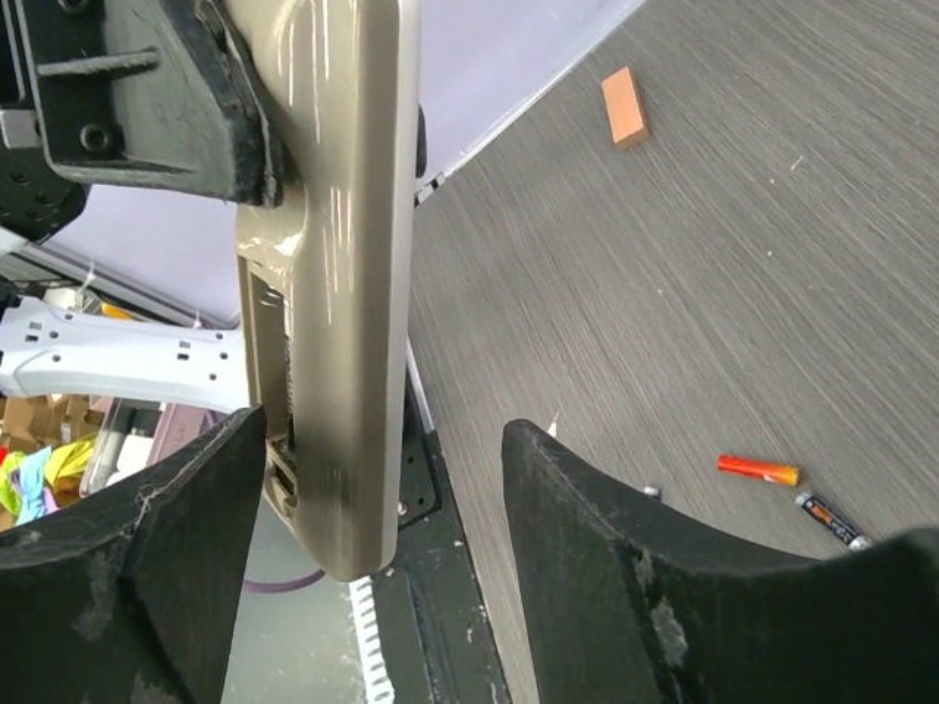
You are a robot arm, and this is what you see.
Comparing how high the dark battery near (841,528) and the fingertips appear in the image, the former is lower.
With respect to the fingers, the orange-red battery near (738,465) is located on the right.
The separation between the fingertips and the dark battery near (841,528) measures 0.305 m.
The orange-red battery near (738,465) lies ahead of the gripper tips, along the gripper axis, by 0.105 m.
